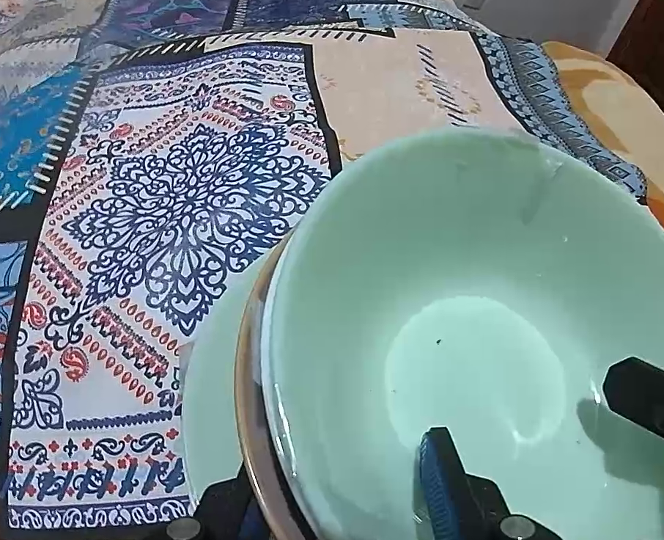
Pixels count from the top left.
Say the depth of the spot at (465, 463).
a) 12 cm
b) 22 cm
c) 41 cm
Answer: a
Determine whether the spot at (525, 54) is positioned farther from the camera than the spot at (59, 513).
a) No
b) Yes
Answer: b
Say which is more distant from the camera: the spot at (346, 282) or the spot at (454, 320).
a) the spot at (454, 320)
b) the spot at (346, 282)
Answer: a
